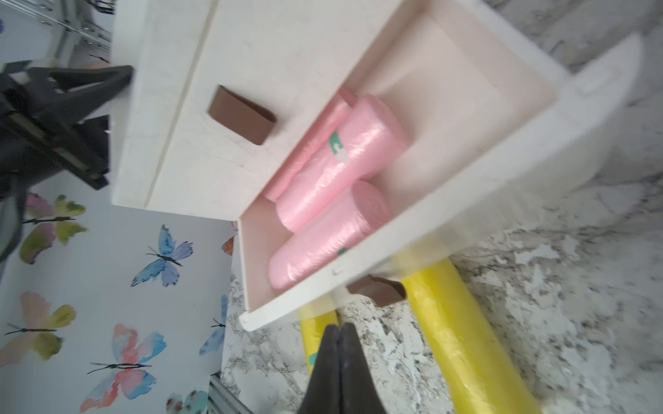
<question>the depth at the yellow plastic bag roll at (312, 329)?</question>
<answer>29.3 centimeters</answer>
